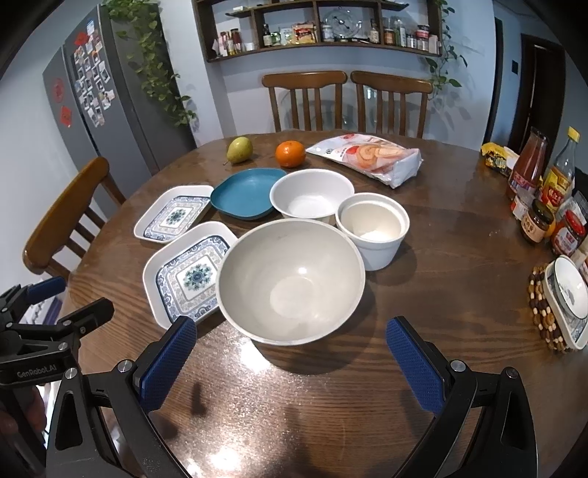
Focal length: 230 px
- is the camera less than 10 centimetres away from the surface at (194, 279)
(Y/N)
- N
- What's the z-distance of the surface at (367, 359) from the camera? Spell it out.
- twenty centimetres
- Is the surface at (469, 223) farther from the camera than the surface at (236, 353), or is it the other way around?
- the surface at (469, 223)
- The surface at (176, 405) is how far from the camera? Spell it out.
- eighteen centimetres
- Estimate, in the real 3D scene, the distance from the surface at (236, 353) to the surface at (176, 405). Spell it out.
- nine centimetres
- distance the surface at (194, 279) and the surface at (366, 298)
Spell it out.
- twenty-two centimetres
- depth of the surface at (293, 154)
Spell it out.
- forty-one centimetres
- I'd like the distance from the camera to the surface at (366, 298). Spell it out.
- twenty-four centimetres
